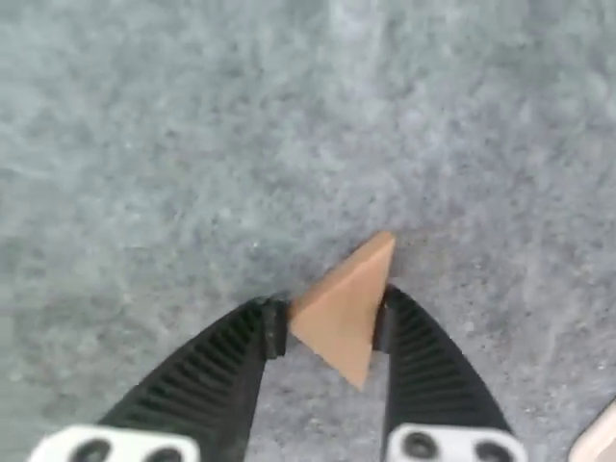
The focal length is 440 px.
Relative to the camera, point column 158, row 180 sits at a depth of 10.8 cm.
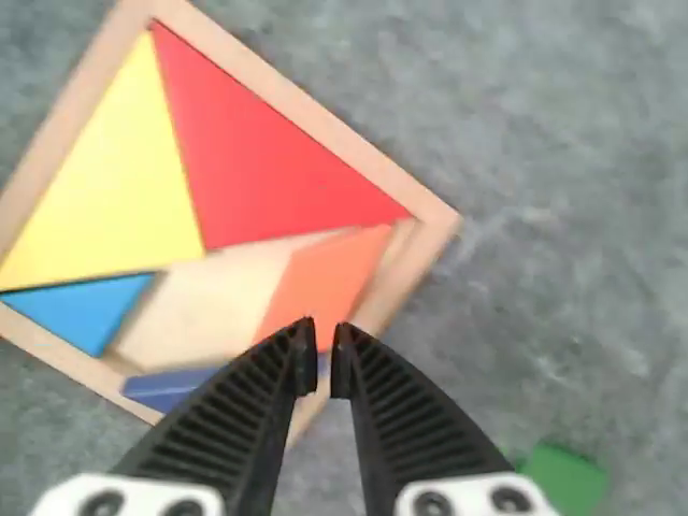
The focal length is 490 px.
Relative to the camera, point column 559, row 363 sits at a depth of 19.4 cm.
